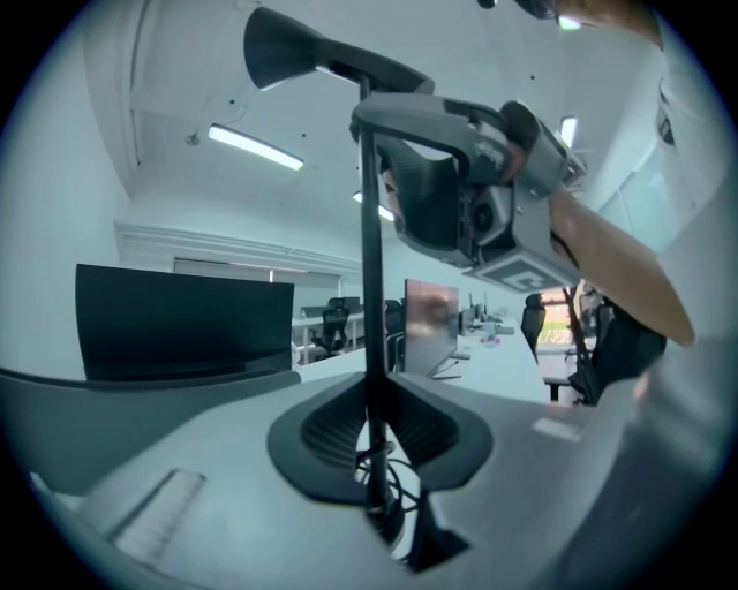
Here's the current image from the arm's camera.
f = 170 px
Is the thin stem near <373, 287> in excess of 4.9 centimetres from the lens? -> yes
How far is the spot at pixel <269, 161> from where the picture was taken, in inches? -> 85.8 inches
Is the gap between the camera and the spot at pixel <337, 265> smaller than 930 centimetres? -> yes
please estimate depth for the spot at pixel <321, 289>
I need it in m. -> 4.106 metres
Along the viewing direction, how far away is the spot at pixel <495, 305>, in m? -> 2.974 metres
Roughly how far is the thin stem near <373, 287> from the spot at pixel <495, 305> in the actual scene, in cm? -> 377.2 centimetres
